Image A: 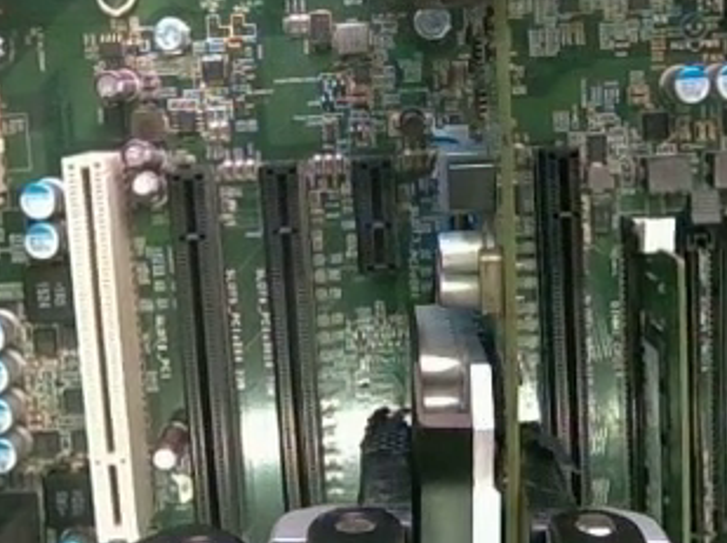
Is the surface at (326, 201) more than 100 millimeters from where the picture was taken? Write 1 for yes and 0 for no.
1
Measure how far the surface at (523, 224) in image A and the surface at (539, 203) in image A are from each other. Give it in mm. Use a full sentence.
The vector from the surface at (523, 224) in image A to the surface at (539, 203) in image A has a length of 6 millimeters.
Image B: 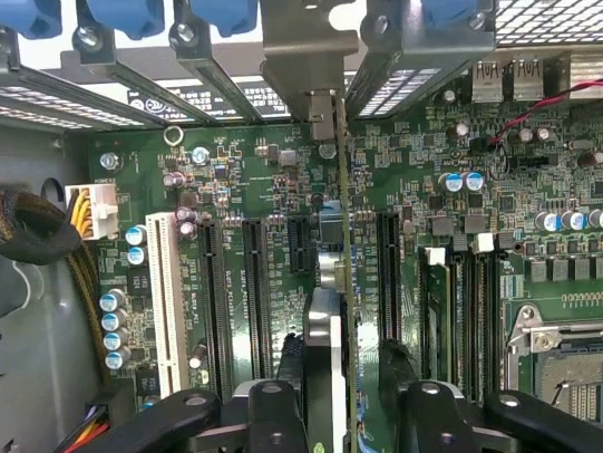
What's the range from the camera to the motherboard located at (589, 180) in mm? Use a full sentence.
The motherboard located at (589, 180) appears at a camera distance of 200 millimeters.
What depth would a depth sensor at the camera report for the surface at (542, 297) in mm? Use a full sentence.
The distance from the camera to the surface at (542, 297) is 206 millimeters.
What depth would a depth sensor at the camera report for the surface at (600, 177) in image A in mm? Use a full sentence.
The surface at (600, 177) in image A is at a depth of 208 millimeters.
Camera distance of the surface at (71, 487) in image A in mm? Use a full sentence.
The distance between the lens and the surface at (71, 487) in image A is 224 millimeters.
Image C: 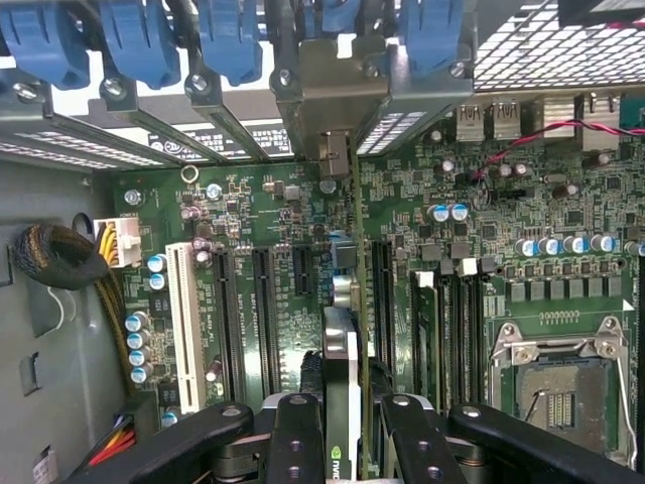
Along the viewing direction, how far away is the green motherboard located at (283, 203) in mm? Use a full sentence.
The distance between the camera and the green motherboard located at (283, 203) comes out to 204 millimeters.
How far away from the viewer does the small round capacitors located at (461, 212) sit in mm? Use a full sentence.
The small round capacitors located at (461, 212) lie at roughly 199 millimeters from the camera.
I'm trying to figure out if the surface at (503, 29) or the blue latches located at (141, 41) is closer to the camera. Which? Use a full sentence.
For the surface at (503, 29) versus the blue latches located at (141, 41), closer to the camera is the blue latches located at (141, 41).
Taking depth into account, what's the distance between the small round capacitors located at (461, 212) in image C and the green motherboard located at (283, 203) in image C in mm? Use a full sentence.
From the small round capacitors located at (461, 212) in image C to the green motherboard located at (283, 203) in image C it is 90 millimeters.
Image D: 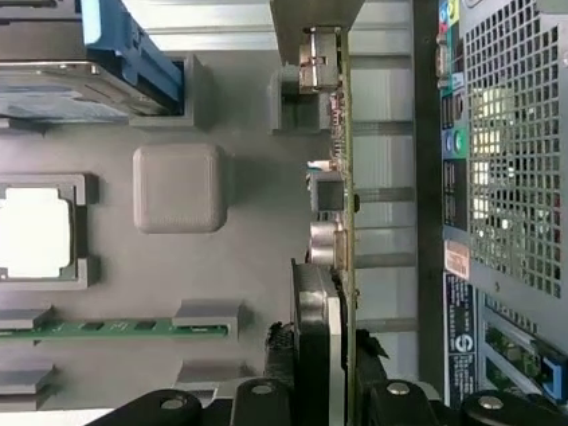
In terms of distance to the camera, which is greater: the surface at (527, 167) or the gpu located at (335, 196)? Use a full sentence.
From the camera's viewpoint, the farther of the surface at (527, 167) and the gpu located at (335, 196) is the surface at (527, 167).
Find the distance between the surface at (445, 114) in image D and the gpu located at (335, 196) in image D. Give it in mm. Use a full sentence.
The distance separating the surface at (445, 114) in image D and the gpu located at (335, 196) in image D is roughly 173 millimeters.
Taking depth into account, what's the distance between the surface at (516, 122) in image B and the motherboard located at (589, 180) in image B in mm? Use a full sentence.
The vector from the surface at (516, 122) in image B to the motherboard located at (589, 180) in image B has a length of 49 millimeters.
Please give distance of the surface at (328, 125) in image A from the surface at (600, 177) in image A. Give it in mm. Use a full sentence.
Going straight from the surface at (328, 125) in image A to the surface at (600, 177) in image A covers 63 millimeters.
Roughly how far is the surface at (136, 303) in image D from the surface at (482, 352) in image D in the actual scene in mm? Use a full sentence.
The direct distance between the surface at (136, 303) in image D and the surface at (482, 352) in image D works out to 202 millimeters.
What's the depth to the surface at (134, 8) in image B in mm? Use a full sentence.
The range from the camera to the surface at (134, 8) in image B is 80 millimeters.
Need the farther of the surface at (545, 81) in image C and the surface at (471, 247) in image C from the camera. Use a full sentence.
When the surface at (545, 81) in image C and the surface at (471, 247) in image C are compared by camera distance, the farther is the surface at (471, 247) in image C.
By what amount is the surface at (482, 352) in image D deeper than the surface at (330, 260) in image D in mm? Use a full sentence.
The distance from the camera to the surface at (482, 352) in image D exceeds that to the surface at (330, 260) in image D by 148 millimeters.
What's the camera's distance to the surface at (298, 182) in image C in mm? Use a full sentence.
The camera sees the surface at (298, 182) in image C at a depth of 203 millimeters.
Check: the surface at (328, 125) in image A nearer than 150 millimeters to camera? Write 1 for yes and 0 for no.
0
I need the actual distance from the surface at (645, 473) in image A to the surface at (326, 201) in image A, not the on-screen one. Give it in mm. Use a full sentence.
Between the surface at (645, 473) in image A and the surface at (326, 201) in image A, the distance is 98 millimeters.
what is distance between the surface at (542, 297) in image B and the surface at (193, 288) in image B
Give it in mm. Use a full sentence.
The distance of the surface at (542, 297) in image B from the surface at (193, 288) in image B is about 166 millimeters.
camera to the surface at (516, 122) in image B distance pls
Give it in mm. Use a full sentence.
The picture puts the surface at (516, 122) in image B at a depth of 189 millimeters.
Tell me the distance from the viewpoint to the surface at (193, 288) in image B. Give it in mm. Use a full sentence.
Seen from the camera, the surface at (193, 288) in image B lies at a depth of 209 millimeters.
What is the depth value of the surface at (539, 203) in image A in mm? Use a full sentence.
The range from the camera to the surface at (539, 203) in image A is 208 millimeters.
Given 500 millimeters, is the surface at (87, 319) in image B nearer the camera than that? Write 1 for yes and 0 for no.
1
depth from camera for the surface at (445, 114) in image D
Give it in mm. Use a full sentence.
From the lens, the surface at (445, 114) in image D is about 292 millimeters away.
